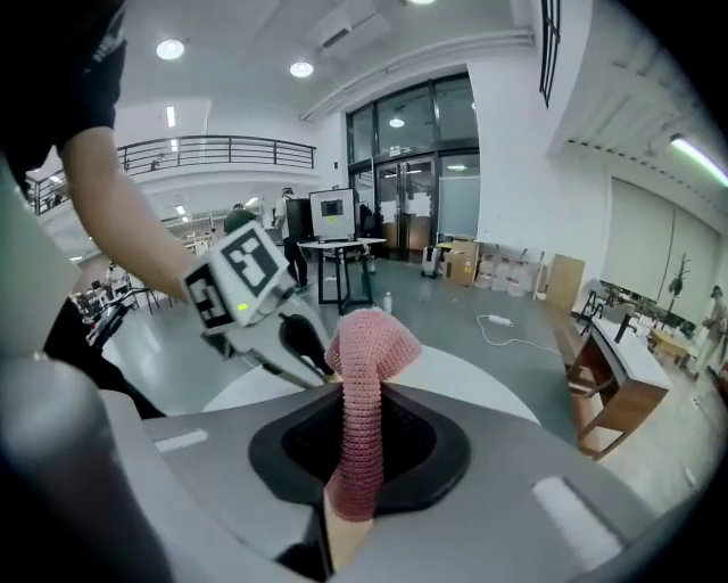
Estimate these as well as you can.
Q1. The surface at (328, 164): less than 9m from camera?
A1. yep

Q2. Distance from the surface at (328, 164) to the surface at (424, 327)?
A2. approximately 5.47m

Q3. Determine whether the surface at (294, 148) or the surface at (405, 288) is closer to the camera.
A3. the surface at (405, 288)

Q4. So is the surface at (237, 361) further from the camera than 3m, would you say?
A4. nope

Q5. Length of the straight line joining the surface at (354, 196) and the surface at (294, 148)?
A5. approximately 4.94m

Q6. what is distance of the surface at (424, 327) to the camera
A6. approximately 1.64m

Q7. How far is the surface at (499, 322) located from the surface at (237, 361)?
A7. approximately 2.59m

